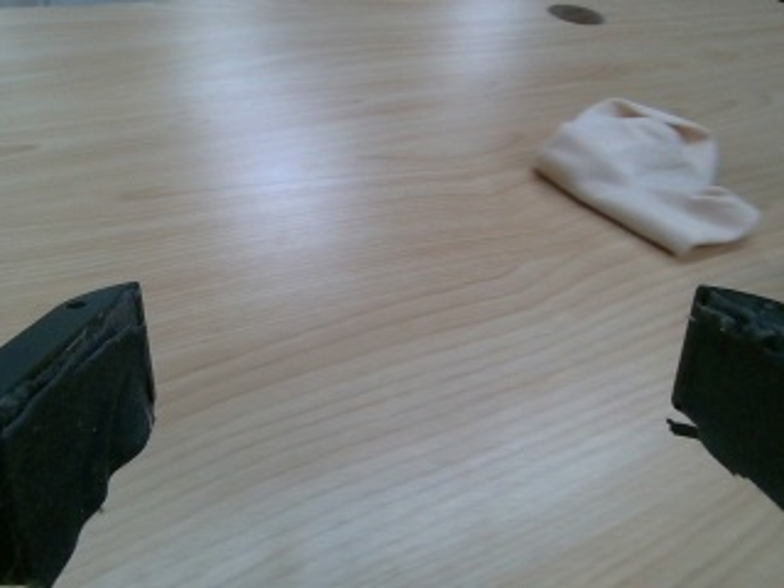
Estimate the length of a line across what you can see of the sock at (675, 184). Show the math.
Actual size ~ 9.6 cm
Opposite edges: (569, 122), (753, 230)
Size in pixels = sqrt((753 - 569)**2 + (230 - 122)**2) = 213 px
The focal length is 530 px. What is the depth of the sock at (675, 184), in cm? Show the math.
Distance from the camera = focal length * actual size / size in pixels = 530 * 9.6 / 213 = 23.9 cm
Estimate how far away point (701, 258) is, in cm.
23.9
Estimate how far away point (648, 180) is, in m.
0.257
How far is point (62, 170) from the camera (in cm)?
24.5
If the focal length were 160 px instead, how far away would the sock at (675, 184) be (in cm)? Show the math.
Distance from the camera = focal length * actual size / size in pixels = 160 * 9.6 / 213 = 7.2 cm
